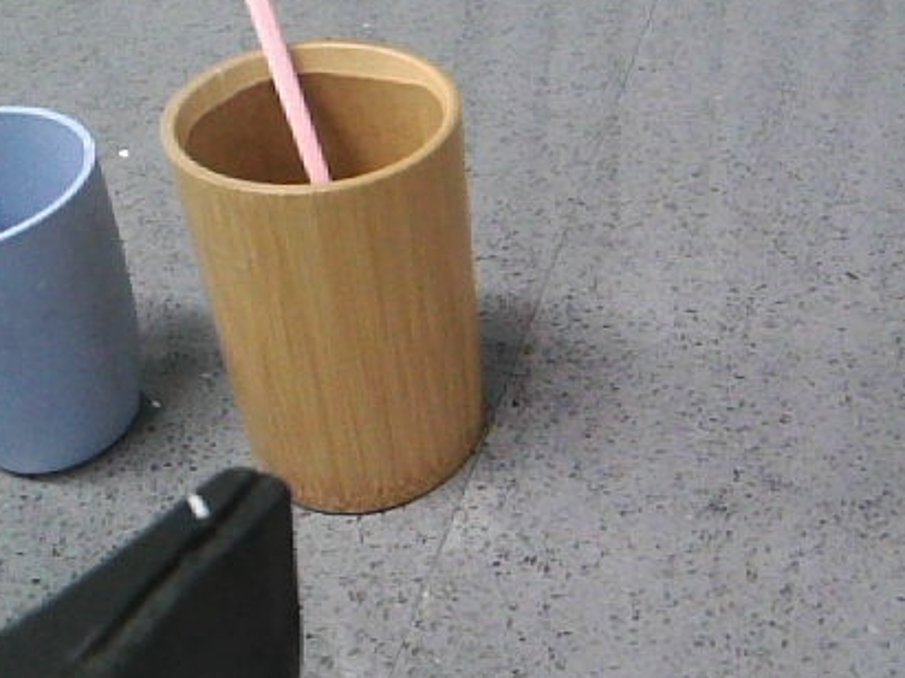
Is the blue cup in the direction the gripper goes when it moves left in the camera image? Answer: Yes.
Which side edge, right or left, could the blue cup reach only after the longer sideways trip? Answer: Right.
